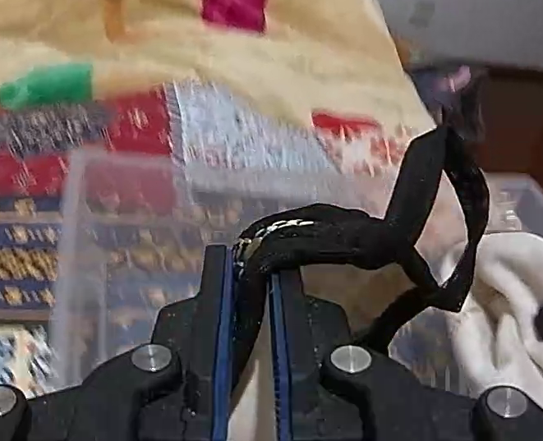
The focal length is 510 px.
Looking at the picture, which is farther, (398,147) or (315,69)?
(315,69)

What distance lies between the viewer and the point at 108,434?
67mm

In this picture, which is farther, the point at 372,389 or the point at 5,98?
the point at 5,98

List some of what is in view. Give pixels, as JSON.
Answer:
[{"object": "clear plastic bin", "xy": [123, 195]}, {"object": "black strappy garment", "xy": [386, 236]}]

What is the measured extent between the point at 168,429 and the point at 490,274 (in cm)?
17.5

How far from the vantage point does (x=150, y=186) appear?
0.695 ft

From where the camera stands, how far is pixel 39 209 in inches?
10.69

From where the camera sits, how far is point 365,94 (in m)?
0.59

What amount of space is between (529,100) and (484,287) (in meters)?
2.03

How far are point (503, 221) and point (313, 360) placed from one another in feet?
0.79

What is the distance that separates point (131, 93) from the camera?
1.320 ft

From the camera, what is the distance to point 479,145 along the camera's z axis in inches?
60.97

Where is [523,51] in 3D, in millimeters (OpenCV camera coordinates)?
(1099, -686, 1894)

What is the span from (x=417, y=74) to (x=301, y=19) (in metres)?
0.82

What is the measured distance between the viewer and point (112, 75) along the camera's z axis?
422 millimetres

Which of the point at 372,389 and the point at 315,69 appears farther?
the point at 315,69

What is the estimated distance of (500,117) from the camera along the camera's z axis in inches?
68.23

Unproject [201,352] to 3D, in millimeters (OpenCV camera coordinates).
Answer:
(-12, 24, 89)
